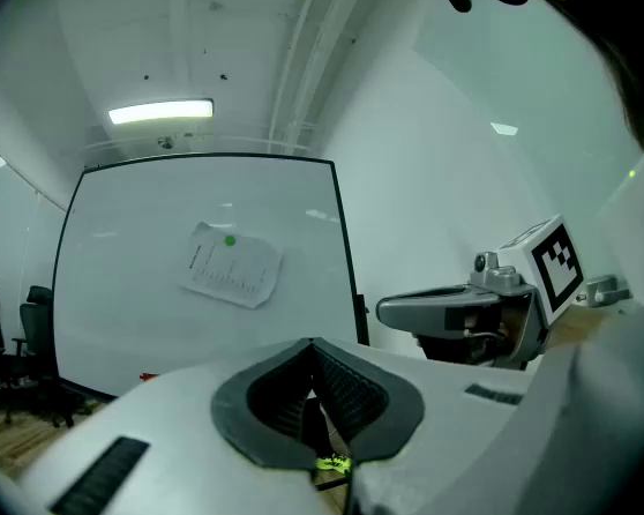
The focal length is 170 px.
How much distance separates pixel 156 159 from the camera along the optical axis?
467 millimetres

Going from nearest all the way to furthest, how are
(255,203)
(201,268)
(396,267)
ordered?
(201,268) → (255,203) → (396,267)

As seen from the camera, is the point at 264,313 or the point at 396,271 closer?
the point at 264,313

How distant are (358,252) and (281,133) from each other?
81.04 inches

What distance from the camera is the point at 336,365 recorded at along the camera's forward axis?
0.081 metres

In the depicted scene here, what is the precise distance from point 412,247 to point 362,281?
0.513 m

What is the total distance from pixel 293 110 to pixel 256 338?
8.011ft

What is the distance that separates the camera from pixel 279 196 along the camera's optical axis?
60.2 centimetres

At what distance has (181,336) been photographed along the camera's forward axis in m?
0.387

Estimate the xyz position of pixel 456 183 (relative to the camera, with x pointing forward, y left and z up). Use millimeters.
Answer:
(700, -656, 354)

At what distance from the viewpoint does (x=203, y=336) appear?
411mm

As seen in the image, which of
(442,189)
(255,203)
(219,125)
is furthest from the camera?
(219,125)

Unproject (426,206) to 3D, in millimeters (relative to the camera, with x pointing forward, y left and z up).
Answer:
(868, -575, 277)

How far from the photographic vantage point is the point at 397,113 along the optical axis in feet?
3.090

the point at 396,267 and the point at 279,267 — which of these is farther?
the point at 396,267

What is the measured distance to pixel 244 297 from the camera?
478mm

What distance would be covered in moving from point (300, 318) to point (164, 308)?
41.8cm

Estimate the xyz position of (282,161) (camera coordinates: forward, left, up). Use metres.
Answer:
(0.647, 0.159, 0.398)

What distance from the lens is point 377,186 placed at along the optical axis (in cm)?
120.0

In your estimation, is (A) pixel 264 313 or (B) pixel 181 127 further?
(B) pixel 181 127

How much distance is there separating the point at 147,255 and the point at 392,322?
668mm

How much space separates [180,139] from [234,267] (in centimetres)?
229.9

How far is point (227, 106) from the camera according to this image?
5.360 feet
